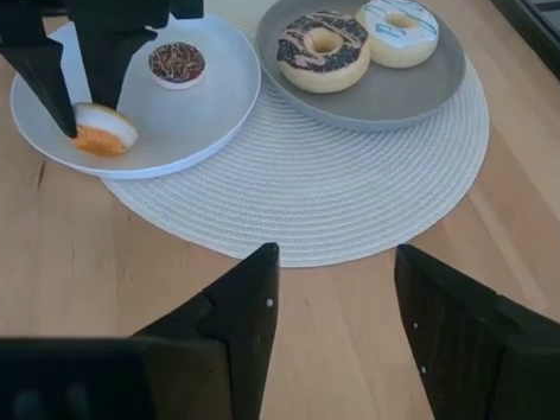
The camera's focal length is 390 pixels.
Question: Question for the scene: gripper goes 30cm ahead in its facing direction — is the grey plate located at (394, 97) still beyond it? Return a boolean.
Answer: False

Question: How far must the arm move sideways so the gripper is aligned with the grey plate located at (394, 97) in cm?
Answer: 7.1cm right.

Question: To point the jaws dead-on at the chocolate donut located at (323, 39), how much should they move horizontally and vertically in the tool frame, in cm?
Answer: 0.7cm right, 7.2cm up.

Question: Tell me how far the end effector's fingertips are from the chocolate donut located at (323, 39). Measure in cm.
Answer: About 28.0cm.

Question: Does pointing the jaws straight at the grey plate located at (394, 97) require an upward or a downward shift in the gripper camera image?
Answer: Up.

